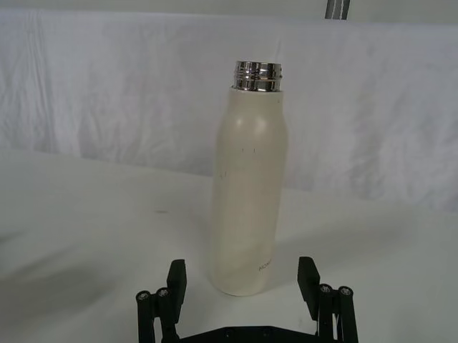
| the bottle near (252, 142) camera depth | 23.6 centimeters |
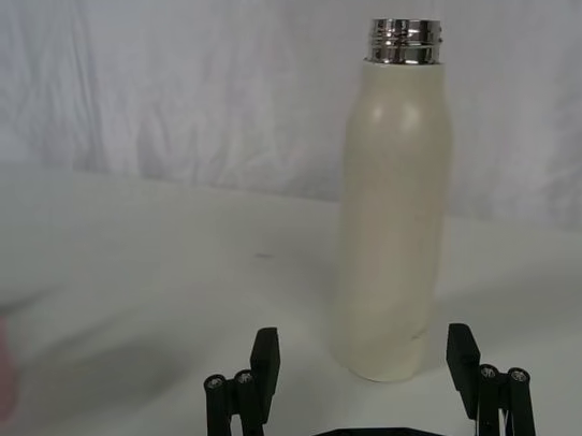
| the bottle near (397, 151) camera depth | 23.1 centimeters |
